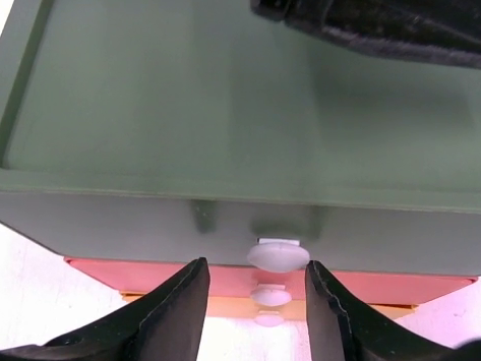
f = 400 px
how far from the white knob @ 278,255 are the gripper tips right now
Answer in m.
0.019 m.

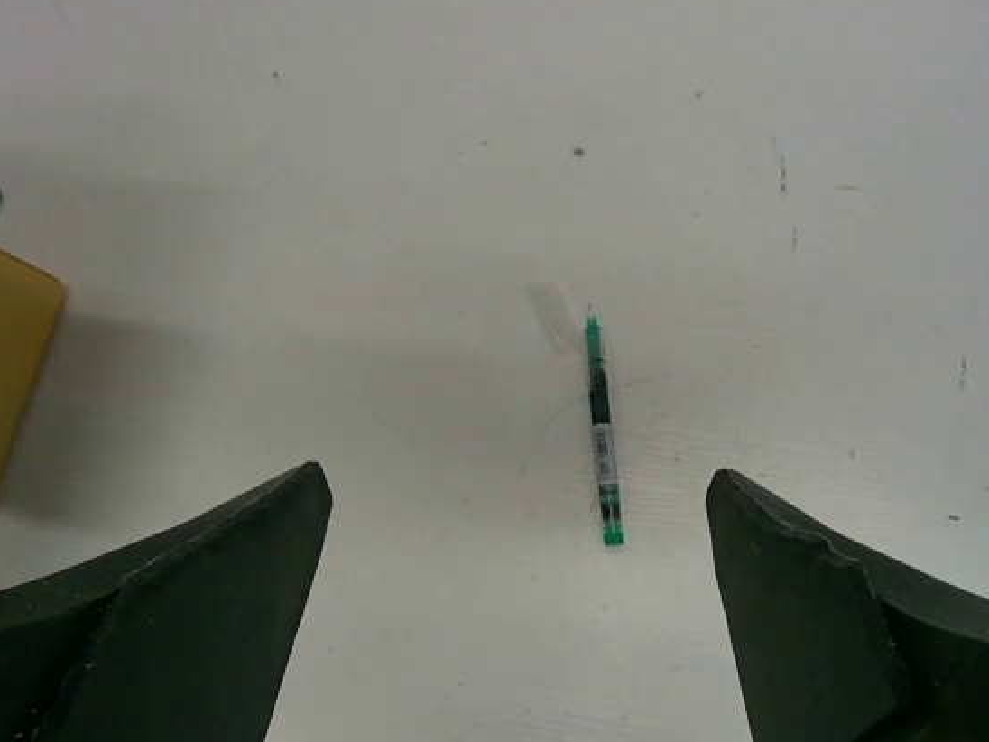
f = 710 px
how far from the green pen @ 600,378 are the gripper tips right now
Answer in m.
0.214 m.

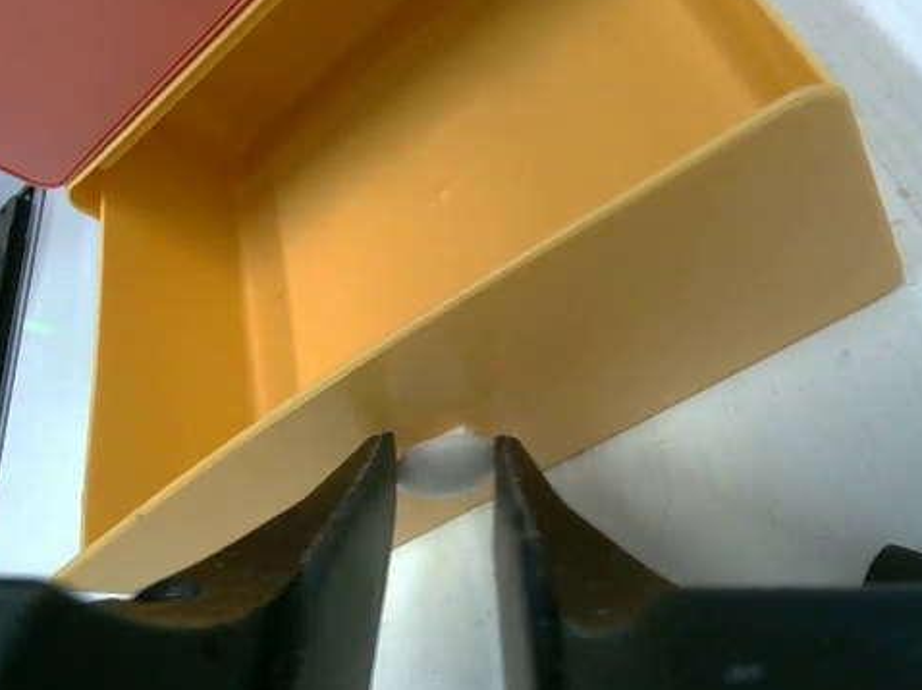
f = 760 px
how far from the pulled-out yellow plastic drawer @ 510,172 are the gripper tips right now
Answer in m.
0.106 m.

